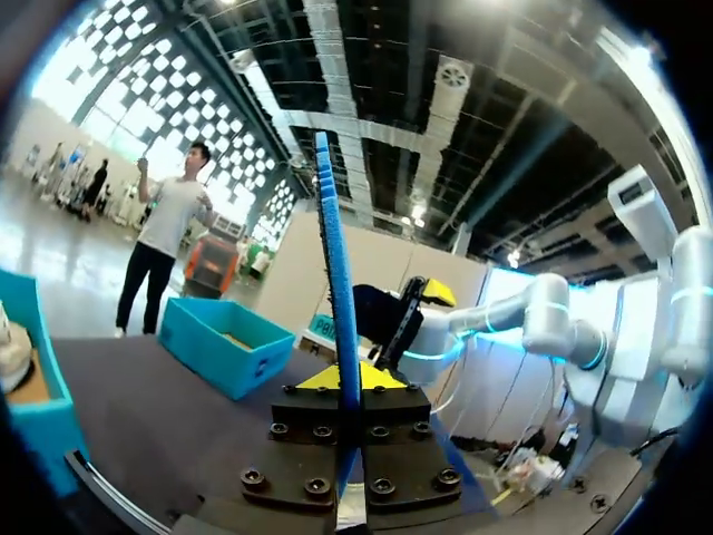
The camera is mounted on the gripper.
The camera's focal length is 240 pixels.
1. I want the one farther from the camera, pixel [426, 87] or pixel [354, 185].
pixel [354, 185]
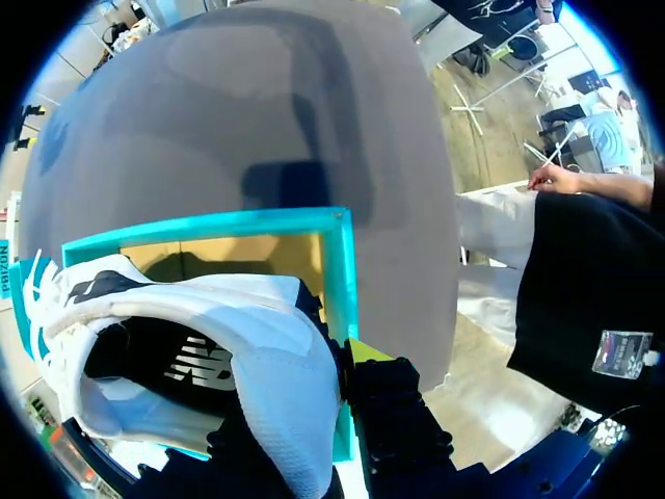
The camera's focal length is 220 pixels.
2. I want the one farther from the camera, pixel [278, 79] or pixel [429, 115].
pixel [429, 115]
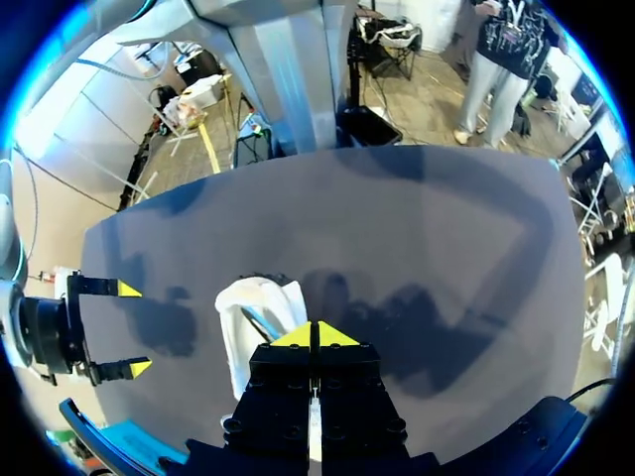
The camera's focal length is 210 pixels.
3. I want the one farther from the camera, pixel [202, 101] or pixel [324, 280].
pixel [202, 101]
